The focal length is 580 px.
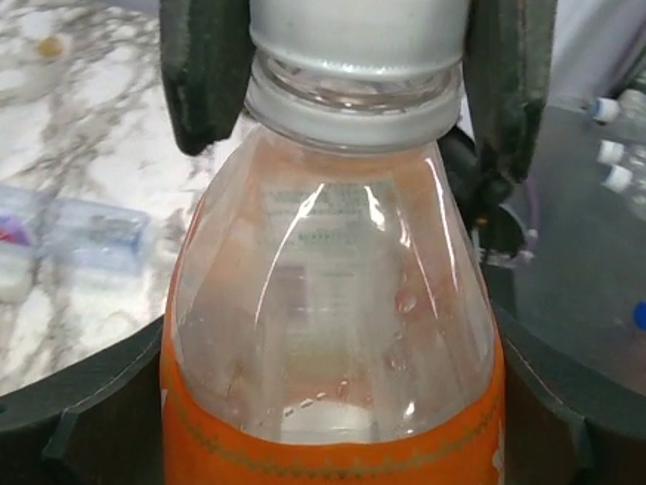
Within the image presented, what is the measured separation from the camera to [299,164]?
8.1 cm

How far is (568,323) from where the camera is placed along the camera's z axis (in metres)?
0.59

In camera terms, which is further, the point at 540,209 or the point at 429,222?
the point at 540,209

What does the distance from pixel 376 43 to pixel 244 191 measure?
3.2cm

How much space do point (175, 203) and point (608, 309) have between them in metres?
0.47

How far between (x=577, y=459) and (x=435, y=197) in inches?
1.64

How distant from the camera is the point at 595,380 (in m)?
0.09

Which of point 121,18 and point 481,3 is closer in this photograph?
point 481,3

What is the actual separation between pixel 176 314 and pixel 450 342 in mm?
45

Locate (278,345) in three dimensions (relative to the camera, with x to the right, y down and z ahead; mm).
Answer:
(-6, 15, 84)

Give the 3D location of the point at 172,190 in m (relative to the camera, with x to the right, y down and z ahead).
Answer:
(-0.152, -0.053, 0.599)

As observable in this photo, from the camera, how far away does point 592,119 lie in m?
0.80

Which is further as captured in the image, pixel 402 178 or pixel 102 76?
pixel 102 76

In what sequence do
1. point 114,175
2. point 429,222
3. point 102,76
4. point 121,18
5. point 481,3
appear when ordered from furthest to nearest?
1. point 121,18
2. point 102,76
3. point 114,175
4. point 429,222
5. point 481,3

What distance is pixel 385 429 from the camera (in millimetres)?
82

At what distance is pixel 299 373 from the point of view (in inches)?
3.28

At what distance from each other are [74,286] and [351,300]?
488 millimetres

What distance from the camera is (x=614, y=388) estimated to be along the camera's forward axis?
84mm

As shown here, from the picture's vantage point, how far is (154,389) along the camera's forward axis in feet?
0.33

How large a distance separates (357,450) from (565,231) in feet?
2.14

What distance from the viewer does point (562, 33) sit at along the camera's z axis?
16.91 inches

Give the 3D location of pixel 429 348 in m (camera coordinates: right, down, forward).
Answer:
(0.016, 0.016, 0.087)

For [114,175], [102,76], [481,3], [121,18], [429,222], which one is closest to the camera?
[481,3]
